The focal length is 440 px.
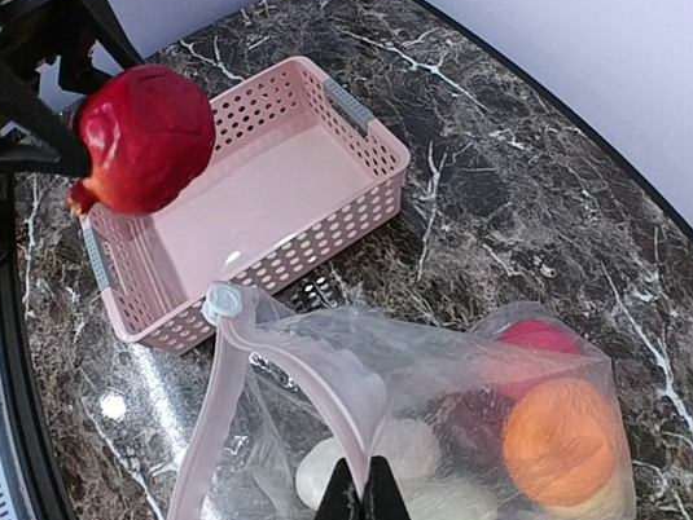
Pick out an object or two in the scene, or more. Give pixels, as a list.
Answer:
- bag (477,431)

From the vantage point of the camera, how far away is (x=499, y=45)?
0.555 metres

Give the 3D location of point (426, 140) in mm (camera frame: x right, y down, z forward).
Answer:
(90, -135, 484)

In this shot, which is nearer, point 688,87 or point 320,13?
point 688,87

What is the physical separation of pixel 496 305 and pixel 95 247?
1.237 feet

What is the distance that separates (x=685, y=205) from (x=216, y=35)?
0.719 m

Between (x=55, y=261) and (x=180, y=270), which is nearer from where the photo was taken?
(x=180, y=270)

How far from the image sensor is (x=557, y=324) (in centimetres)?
36.5

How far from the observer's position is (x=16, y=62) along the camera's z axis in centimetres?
17.1

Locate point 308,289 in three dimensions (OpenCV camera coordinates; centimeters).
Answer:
(-3.6, 2.8, 41.9)

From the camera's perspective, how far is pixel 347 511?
0.235 feet

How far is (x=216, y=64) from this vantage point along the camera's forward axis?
0.608 metres

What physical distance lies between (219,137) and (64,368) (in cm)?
31.4

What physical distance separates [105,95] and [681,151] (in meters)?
0.512

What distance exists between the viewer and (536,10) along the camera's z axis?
457mm

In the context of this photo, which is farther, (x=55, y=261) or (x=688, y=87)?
(x=55, y=261)

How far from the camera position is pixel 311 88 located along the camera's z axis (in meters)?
0.467

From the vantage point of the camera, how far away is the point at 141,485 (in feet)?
1.149
